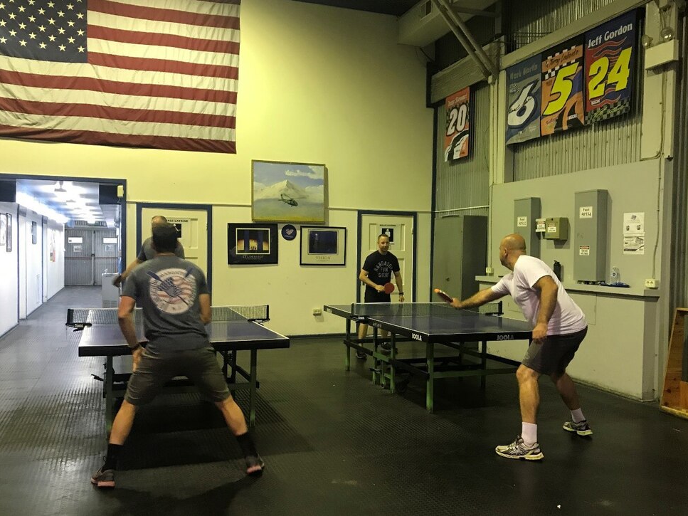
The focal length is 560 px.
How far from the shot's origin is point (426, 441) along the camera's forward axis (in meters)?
4.41

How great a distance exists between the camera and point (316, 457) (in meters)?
4.04

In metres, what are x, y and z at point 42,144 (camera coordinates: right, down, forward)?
(-4.35, -1.64, 8.14)

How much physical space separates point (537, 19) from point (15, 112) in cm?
737

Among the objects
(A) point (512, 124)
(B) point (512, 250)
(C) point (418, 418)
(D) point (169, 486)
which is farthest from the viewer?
(A) point (512, 124)

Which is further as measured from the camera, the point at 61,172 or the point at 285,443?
the point at 61,172

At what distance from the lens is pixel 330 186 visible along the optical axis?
9.61 m

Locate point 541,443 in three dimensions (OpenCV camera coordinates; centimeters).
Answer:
(154, 145, 435)

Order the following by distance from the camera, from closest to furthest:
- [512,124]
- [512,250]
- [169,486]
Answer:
[169,486] → [512,250] → [512,124]

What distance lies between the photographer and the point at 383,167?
990 cm

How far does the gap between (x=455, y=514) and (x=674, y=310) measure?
373 cm

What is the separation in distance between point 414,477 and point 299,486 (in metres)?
0.77

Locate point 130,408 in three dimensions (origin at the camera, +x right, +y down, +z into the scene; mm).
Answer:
(-1316, 930, 3471)

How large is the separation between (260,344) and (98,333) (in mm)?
1443

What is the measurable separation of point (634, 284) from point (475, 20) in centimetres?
519

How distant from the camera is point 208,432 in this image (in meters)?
4.60

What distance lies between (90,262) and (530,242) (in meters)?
23.4

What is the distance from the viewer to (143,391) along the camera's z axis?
3.45m

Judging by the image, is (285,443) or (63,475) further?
(285,443)

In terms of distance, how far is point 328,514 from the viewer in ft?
10.4

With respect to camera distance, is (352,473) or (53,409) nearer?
(352,473)

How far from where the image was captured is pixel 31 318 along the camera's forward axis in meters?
12.0

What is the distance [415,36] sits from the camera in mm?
9547
